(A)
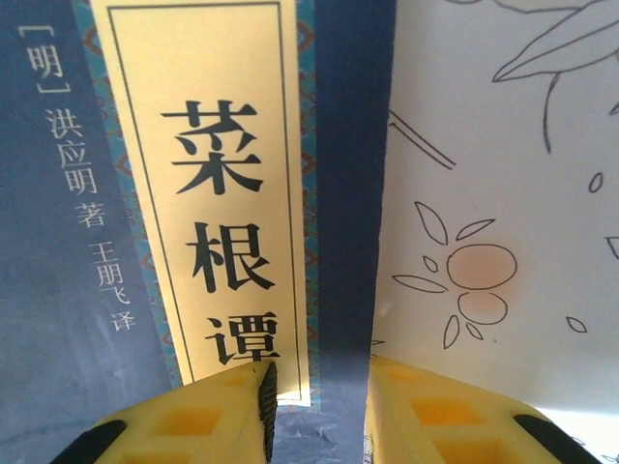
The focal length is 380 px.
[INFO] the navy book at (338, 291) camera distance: 76mm
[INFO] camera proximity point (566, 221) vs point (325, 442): point (566, 221)
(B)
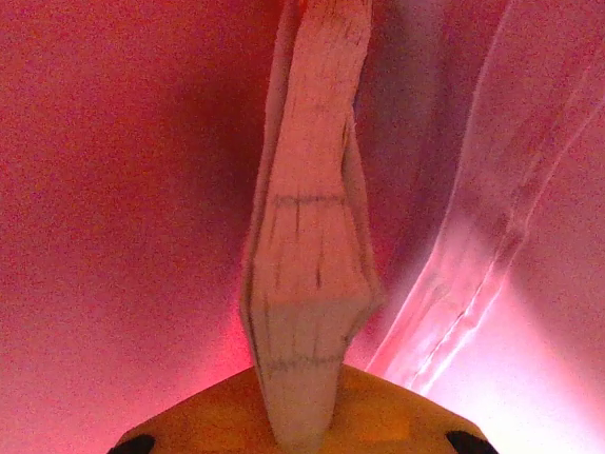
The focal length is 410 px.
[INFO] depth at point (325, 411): 68mm
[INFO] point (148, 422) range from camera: 66mm
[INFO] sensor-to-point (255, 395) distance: 75mm
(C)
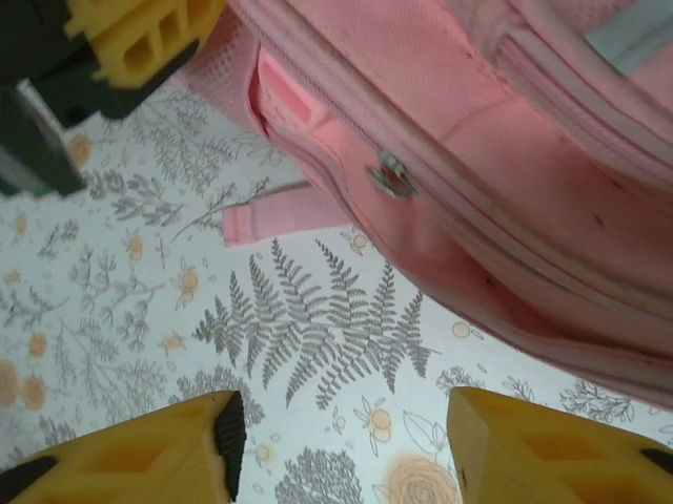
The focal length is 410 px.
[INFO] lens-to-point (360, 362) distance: 233mm
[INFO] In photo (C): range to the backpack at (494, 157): 123mm
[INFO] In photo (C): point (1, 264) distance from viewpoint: 363mm
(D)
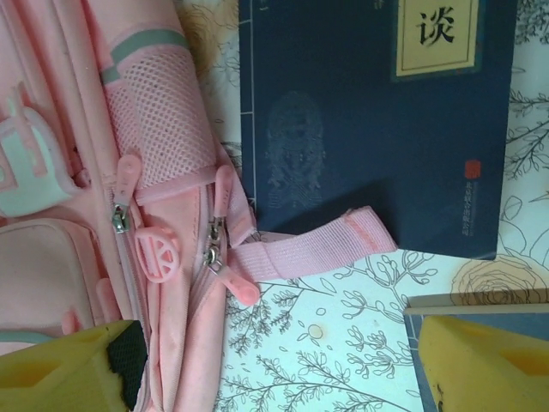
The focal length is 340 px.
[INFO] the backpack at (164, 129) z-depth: 187mm
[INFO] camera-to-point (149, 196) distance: 199mm
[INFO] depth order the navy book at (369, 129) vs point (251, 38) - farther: point (251, 38)
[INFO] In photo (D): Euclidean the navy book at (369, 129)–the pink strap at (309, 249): 65mm
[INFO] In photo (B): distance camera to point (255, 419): 68mm
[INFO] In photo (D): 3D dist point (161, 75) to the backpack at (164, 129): 30mm
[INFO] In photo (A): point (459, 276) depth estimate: 76mm
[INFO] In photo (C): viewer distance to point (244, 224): 268mm
